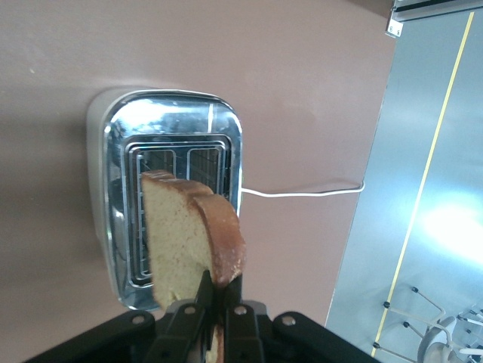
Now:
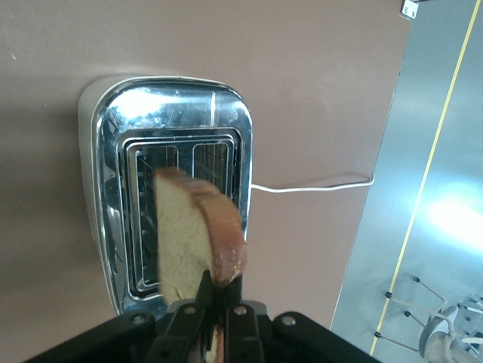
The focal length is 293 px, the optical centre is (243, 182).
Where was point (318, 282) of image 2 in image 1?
[310, 285]
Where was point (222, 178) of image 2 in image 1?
[214, 180]
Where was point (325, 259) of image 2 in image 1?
[317, 262]
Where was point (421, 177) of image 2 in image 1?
[418, 186]
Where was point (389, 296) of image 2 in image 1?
[387, 306]
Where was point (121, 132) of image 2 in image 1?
[125, 137]
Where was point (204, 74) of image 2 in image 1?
[202, 86]
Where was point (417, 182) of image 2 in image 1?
[414, 192]
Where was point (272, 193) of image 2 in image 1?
[263, 198]
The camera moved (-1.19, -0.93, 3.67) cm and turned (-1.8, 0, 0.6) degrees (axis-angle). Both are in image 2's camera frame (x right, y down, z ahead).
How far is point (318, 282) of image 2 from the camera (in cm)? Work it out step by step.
Same point in image 1: (310, 285)
Lens distortion: small
Corrected for the turn = (310, 285) rotated by (1.8, 0, -0.6) degrees = (310, 274)
Disparity in x = 310 − 318 = -8 px, too small to triangulate
Depth ≈ 77.4 cm
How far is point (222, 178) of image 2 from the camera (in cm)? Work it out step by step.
Same point in image 1: (214, 180)
Lens distortion: small
Corrected for the turn = (214, 180) rotated by (1.8, 0, -0.6) degrees = (214, 171)
Disparity in x = 214 − 222 = -8 px, too small to triangulate
Depth ≈ 31.2 cm
